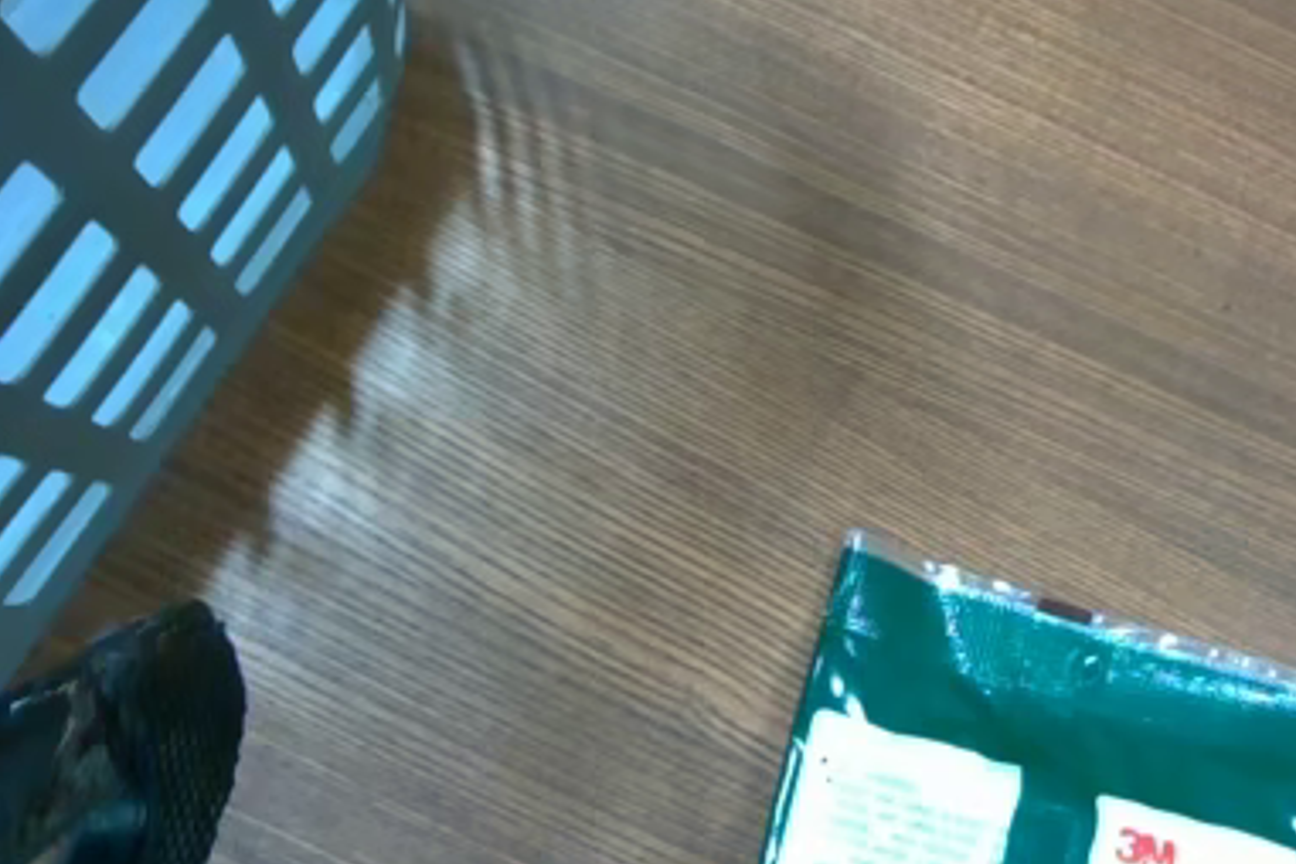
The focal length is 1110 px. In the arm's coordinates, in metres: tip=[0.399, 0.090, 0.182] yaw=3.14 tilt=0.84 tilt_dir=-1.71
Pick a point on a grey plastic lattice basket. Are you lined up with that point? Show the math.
Grey plastic lattice basket: pixel (69, 15)
Going straight down, the gripper lands at: (693, 684)
Gap right in the picture: about -0.093 m
Gap up in the picture: about 0.080 m
Picture right, in the arm's axes = (cos(yaw), sin(yaw)) = (cos(3.14), sin(3.14)) = (-1.000, 0.002)
Picture up, in the arm's axes = (-sin(yaw), cos(yaw)) = (-0.002, -1.000)
Move = gap right * picture right + gap up * picture up = -0.093 * (-1.000, 0.002) + 0.080 * (-0.002, -1.000) = (0.093, -0.080) m
Goal = tip + move = (0.399, 0.090) + (0.093, -0.080) = (0.492, 0.010) m
Distance to move = sqrt(0.093^2 + (-0.080)^2) = 0.123 m
Lined up (within 0.02 m)? 0.123 >= 0.02, so no
